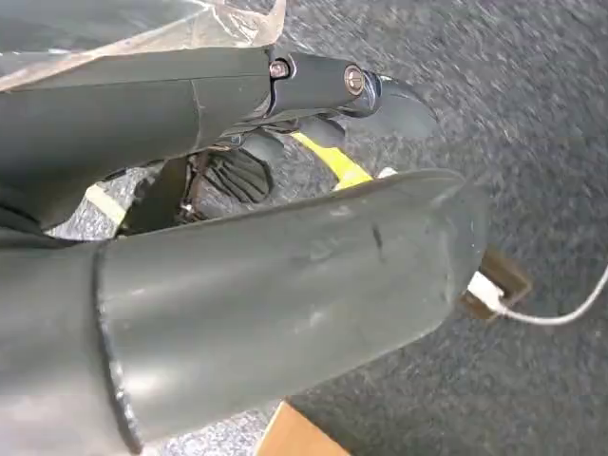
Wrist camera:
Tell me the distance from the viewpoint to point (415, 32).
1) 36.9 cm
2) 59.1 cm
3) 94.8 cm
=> 2
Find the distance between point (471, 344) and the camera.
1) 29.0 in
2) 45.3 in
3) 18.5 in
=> 1
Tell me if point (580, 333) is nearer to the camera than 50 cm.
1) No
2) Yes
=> 1
